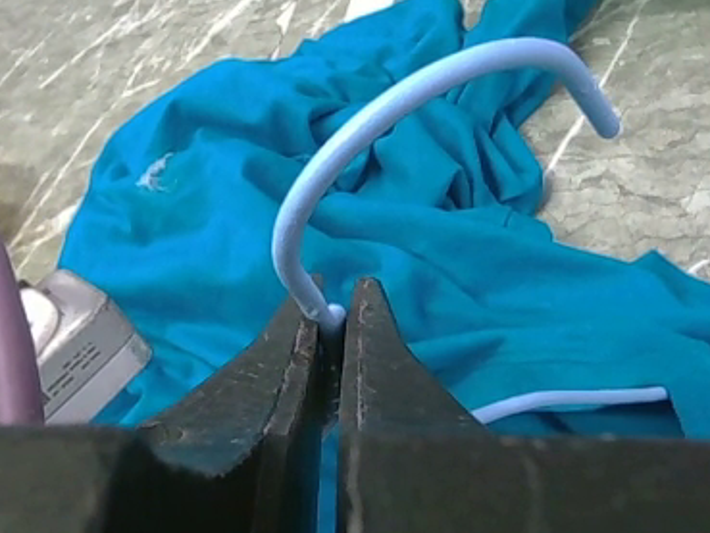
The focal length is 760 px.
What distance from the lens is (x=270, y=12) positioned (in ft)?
1.605

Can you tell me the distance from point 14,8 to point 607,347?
0.551 m

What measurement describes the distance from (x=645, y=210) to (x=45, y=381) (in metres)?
0.261

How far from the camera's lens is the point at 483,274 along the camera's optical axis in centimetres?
32.8

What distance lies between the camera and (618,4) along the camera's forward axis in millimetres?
392

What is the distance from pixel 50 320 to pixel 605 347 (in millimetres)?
194

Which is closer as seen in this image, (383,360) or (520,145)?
(383,360)

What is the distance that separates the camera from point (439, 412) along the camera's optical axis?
84mm

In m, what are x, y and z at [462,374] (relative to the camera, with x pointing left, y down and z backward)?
(-0.042, 0.042, -0.301)

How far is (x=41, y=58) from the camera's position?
22.14 inches

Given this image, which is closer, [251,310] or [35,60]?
[251,310]

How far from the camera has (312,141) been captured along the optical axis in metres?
0.356

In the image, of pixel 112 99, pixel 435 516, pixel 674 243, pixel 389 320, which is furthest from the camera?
pixel 112 99

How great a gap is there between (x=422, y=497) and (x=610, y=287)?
29.8 cm

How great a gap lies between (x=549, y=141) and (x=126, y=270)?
0.219 metres

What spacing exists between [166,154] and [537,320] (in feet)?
0.638

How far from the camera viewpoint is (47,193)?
0.492 metres

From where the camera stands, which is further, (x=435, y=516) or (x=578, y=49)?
(x=578, y=49)

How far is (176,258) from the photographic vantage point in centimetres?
35.8

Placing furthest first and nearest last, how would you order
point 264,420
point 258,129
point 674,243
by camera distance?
point 258,129 > point 674,243 > point 264,420

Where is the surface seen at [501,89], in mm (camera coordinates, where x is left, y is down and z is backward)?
(-72, -87, -366)

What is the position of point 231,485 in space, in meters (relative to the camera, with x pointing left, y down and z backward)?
(0.007, 0.013, -0.045)

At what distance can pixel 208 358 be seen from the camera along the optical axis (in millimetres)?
358
